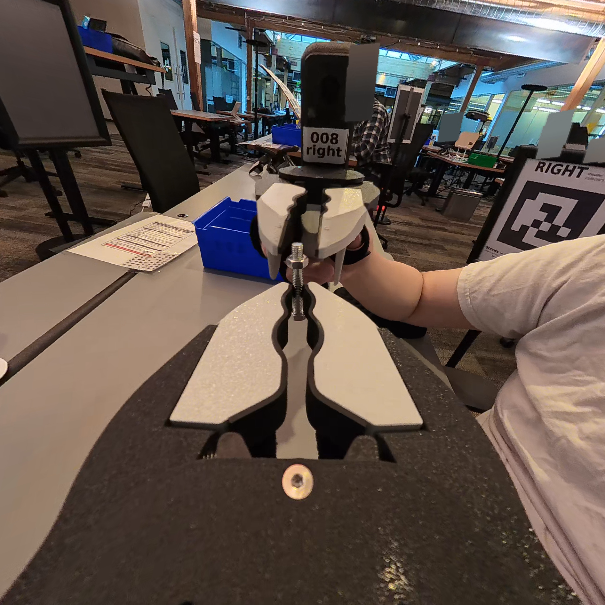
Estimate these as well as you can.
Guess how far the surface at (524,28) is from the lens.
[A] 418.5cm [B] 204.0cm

A

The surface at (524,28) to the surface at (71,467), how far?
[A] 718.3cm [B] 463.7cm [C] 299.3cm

A

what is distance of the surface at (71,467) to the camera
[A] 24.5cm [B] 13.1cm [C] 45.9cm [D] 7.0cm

A

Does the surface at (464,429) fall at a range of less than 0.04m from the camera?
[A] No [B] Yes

A

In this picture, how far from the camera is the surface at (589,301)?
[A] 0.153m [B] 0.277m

B

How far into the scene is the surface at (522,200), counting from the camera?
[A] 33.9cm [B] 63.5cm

B

